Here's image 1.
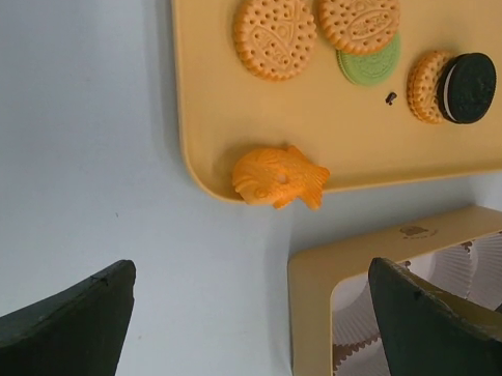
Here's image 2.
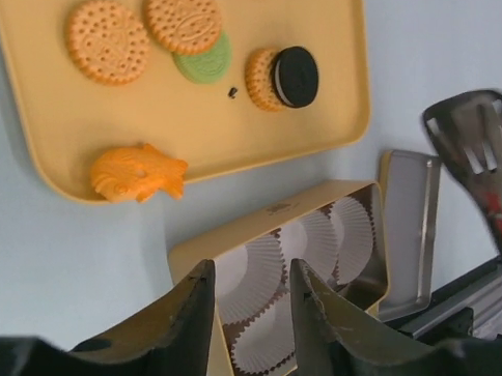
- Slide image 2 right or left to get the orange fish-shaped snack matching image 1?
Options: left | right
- right
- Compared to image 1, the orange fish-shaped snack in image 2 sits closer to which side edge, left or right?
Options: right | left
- left
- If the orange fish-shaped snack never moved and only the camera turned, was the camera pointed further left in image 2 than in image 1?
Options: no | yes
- no
